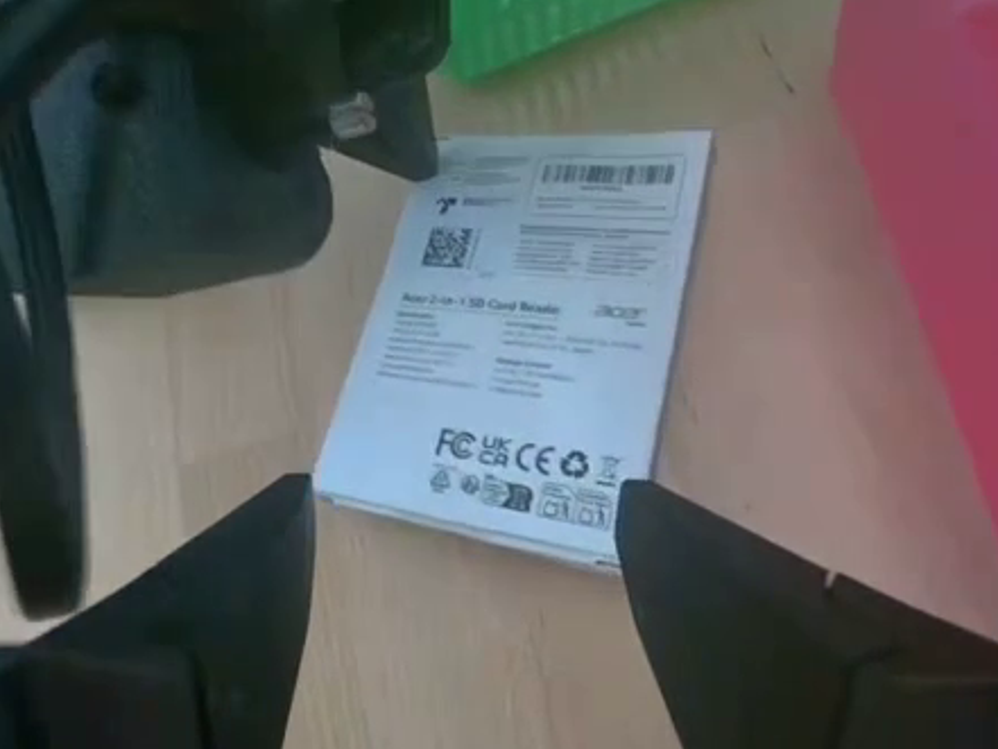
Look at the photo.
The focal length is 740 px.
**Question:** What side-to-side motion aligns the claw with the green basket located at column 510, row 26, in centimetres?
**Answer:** Right by 1.9 cm

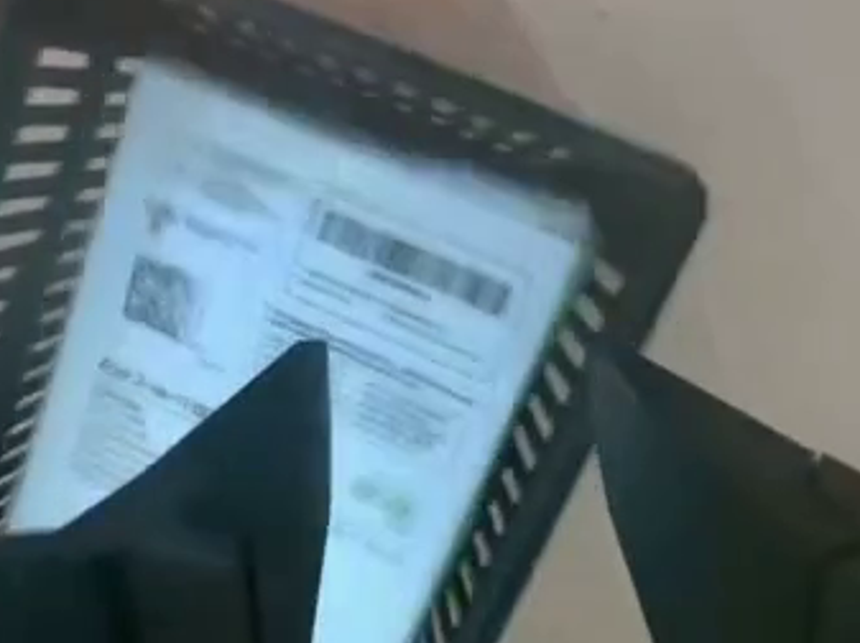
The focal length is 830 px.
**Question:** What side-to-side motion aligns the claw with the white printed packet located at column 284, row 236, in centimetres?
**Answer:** Left by 2.9 cm

